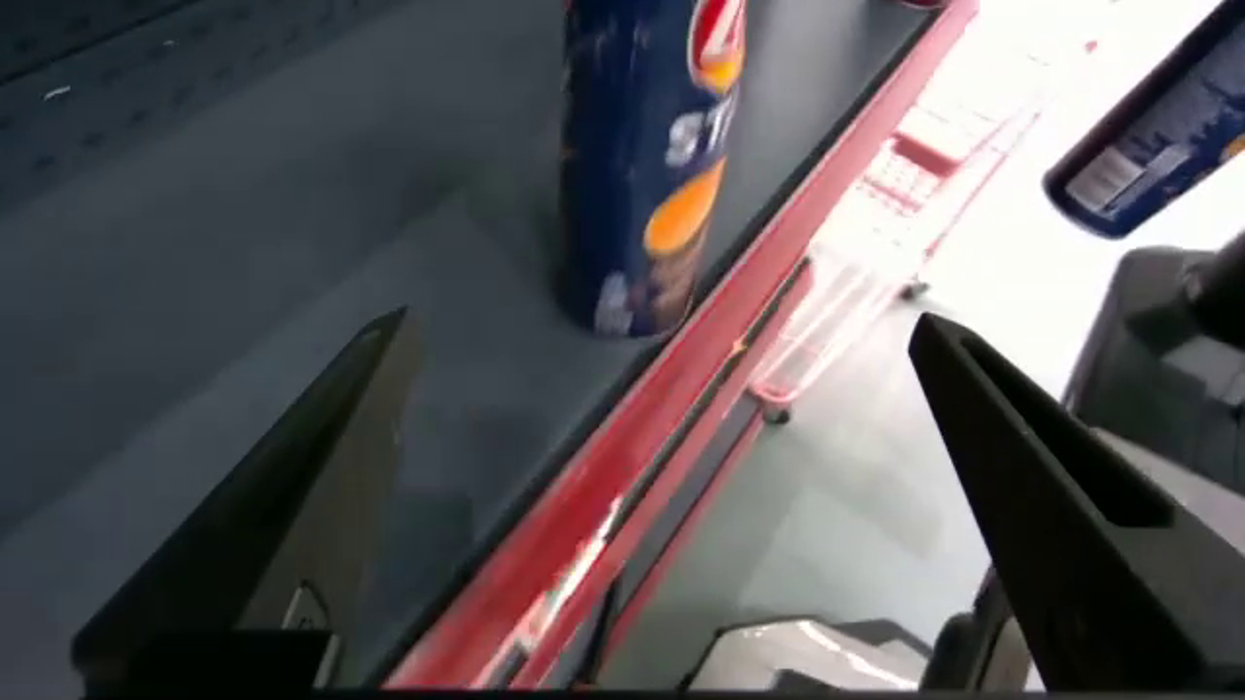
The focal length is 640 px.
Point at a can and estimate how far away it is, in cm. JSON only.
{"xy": [654, 49], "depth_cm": 18.5}
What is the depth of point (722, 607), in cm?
112.9
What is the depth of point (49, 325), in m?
0.287
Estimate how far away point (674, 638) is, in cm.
108.2
